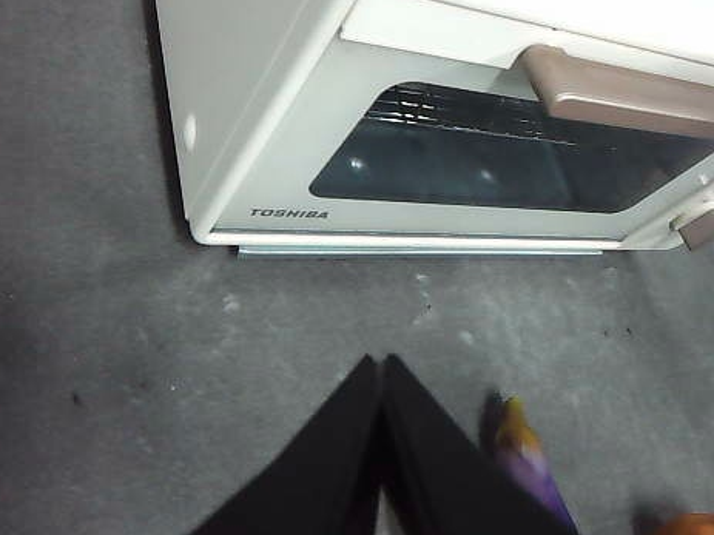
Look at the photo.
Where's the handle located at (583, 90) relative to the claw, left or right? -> To grasp the handle located at (583, 90), the jaws have to slide right.
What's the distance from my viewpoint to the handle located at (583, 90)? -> From the viewpoint of this photo, the handle located at (583, 90) is 10.2 inches away.
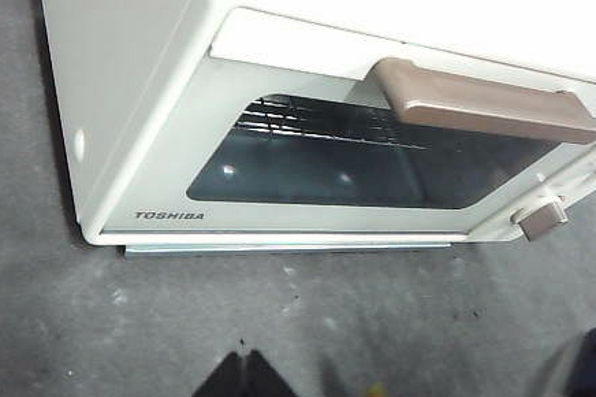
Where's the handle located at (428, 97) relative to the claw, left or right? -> To grasp the handle, the jaws have to slide right.
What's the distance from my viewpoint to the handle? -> From the viewpoint of this photo, the handle is 10.0 inches away.
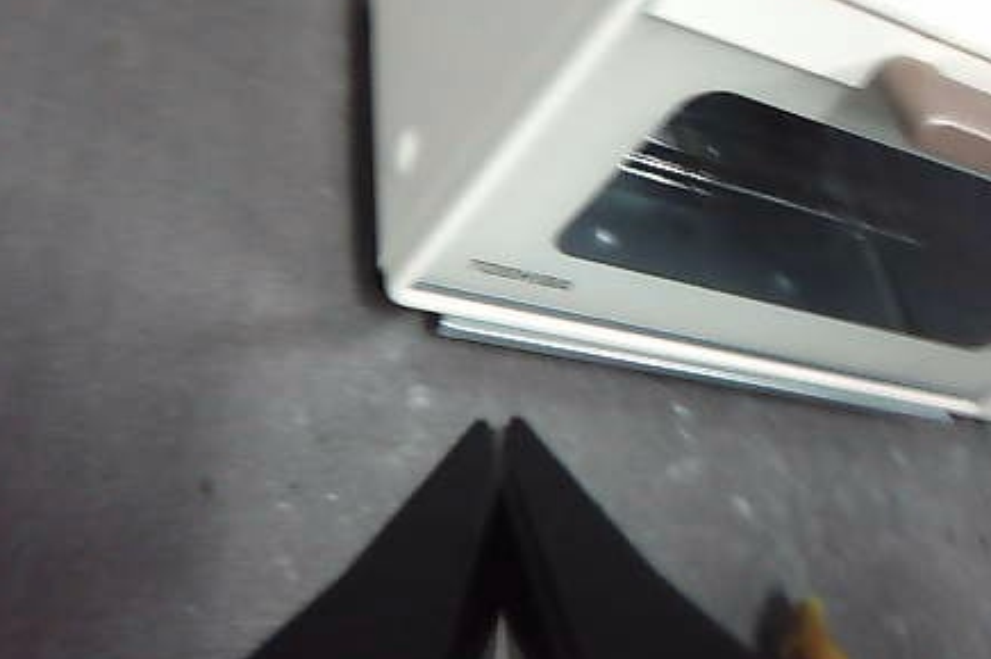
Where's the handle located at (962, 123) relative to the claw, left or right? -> To grasp the handle, the jaws have to slide right.
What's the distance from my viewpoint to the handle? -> From the viewpoint of this photo, the handle is 10.9 inches away.
